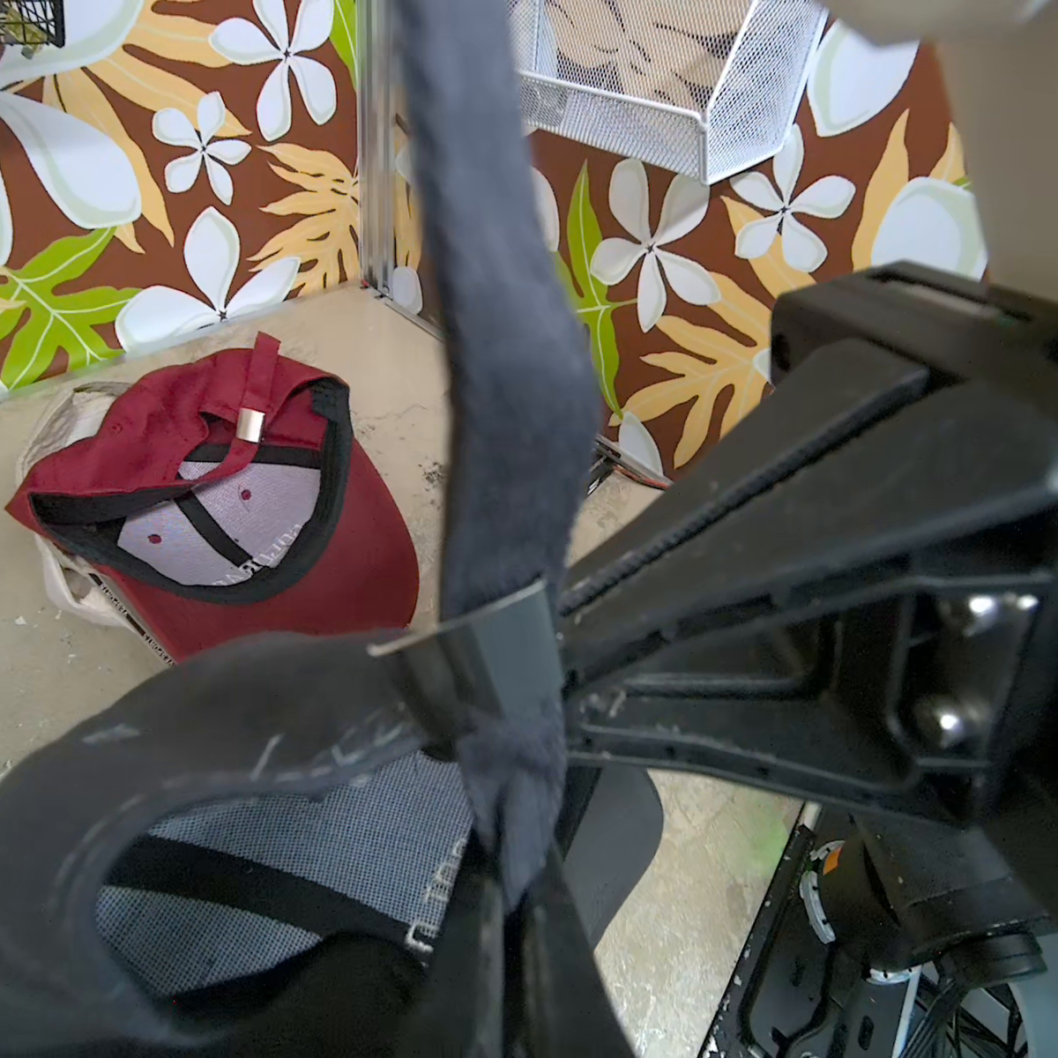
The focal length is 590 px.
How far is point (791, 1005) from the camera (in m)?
0.330
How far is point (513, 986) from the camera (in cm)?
6.7
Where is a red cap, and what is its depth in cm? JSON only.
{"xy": [223, 501], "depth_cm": 45.1}
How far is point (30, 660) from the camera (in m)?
0.387
